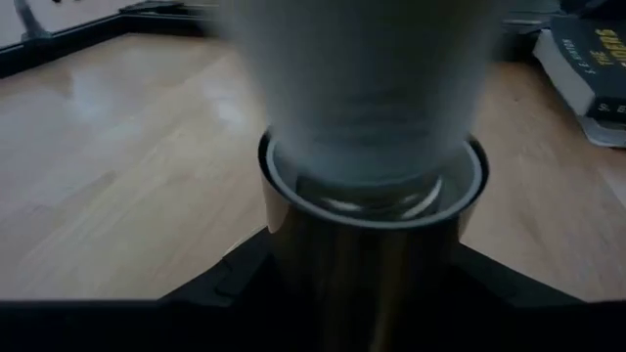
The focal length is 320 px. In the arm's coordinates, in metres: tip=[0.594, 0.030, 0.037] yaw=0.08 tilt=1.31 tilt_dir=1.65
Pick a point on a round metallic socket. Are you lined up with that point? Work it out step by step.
Round metallic socket: at (373, 243)
Going straight down, the gripper lands at: (340, 287)
Error right in the picture ~ 0.000 m
Error up in the picture ~ -0.038 m (measured parallel to the ground, though from here the point appears above the landing spot)
Picture right, in the arm's axes = (cos(yaw), sin(yaw)) = (cos(0.08), sin(0.08)) = (0.997, 0.080)
Picture up, in the arm's axes = (-sin(yaw), cos(yaw)) = (-0.080, 0.997)
Move = error right * picture right + error up * picture up = 0.000 * (0.997, 0.080) + (-0.038) * (-0.080, 0.997) = (0.003, -0.038) m
Target = tip + move = (0.594, 0.030) + (0.003, -0.038) = (0.597, -0.008) m
Length of the move = sqrt(0.003**2 + (-0.038)**2) = 0.038 m
Lined up (within 0.02 m)? 0.038 >= 0.02, so no
